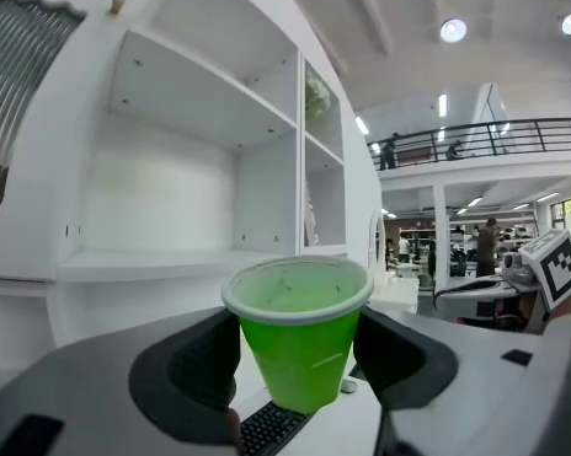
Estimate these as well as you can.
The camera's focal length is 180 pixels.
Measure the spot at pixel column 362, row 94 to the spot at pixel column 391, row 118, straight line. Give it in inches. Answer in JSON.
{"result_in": 38.8}
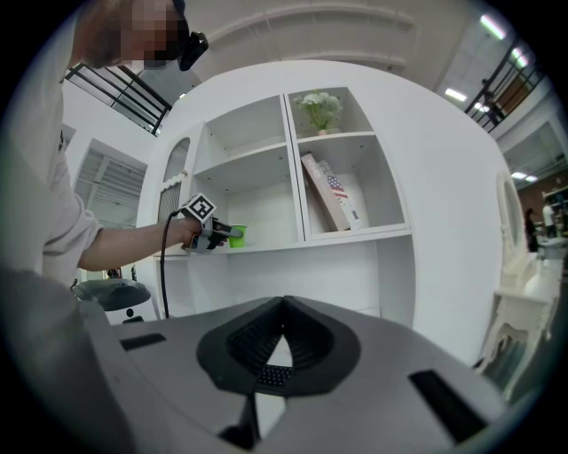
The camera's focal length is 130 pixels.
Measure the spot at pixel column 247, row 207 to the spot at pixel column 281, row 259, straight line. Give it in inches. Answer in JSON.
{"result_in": 12.2}
